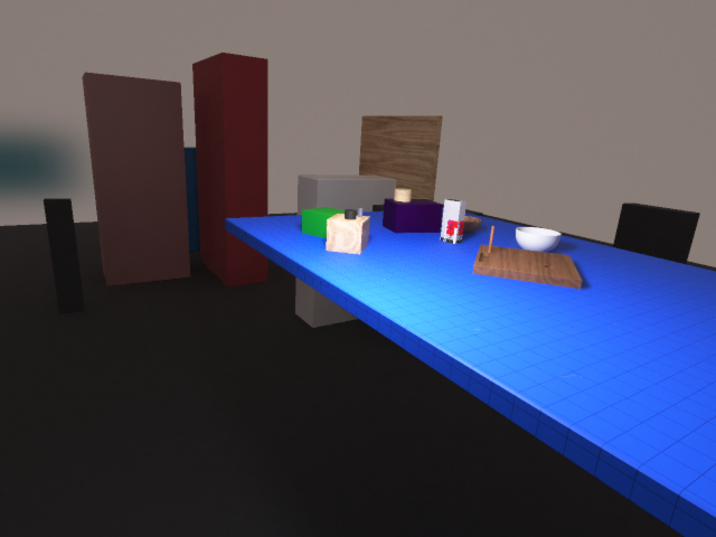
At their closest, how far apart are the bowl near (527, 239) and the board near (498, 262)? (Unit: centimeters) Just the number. 4
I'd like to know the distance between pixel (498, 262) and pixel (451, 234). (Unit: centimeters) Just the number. 21
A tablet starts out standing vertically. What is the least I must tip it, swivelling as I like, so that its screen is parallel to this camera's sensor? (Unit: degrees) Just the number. 17
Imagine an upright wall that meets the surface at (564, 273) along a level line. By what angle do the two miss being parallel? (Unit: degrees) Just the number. 88
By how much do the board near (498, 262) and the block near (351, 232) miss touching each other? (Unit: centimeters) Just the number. 21
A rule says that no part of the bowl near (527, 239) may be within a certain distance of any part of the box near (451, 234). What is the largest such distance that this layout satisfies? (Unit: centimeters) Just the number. 11
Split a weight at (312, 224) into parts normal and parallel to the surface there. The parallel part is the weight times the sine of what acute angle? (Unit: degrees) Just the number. 90
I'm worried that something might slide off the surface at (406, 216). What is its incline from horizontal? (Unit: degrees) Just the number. 90
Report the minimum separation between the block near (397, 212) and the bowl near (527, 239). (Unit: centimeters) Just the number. 18
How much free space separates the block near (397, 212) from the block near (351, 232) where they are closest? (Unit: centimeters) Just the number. 16
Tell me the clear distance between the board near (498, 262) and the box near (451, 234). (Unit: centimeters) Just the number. 7
